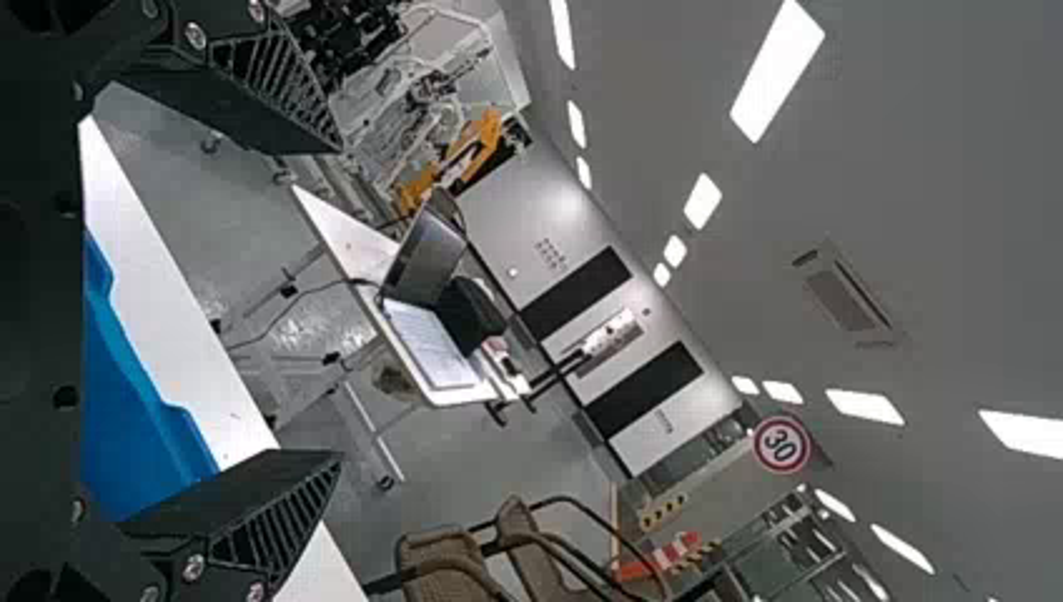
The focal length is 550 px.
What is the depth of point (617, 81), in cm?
535.9
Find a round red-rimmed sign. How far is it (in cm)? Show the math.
Pixel: (780, 437)
Edges: (755, 445), (811, 445)
Size in the image = 811 − 755 = 56 px
True size ≈ 46.1 cm
Distance from the camera = focal length × true size ÷ size in the image = 550 × 46.1 ÷ 56 = 452.8 cm
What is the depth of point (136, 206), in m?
0.516
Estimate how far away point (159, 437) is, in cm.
28.0
